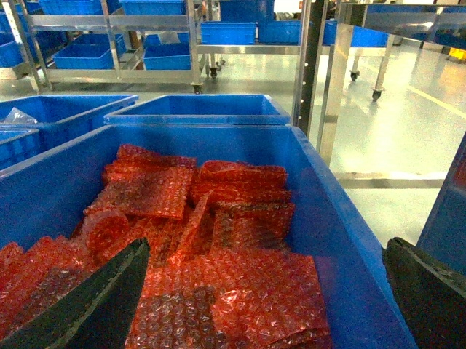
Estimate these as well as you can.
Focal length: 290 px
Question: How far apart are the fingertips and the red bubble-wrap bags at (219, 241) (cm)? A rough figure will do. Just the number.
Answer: 25

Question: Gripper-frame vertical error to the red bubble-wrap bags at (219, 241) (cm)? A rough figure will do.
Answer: down: 17

